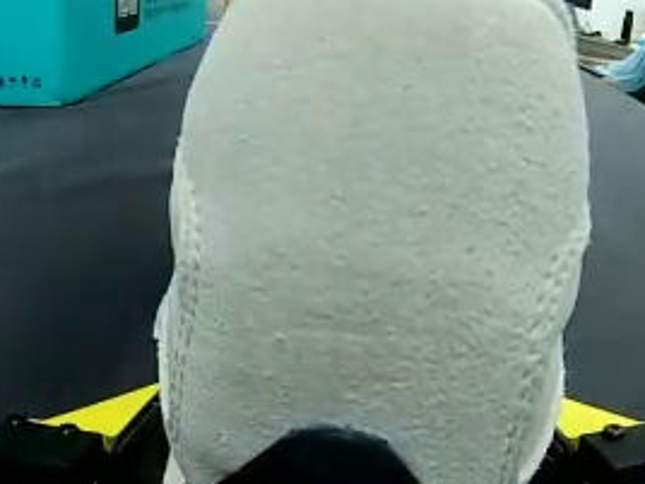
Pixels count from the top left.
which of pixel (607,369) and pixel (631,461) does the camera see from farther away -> Pixel (607,369).
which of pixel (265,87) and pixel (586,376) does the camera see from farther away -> Pixel (586,376).
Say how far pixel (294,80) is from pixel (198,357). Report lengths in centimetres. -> Around 3.9 cm.
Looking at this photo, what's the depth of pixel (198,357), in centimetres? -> Around 6.8 cm.
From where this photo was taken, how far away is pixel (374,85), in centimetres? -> Around 6.0 cm.
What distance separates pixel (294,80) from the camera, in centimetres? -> Around 6.2 cm.
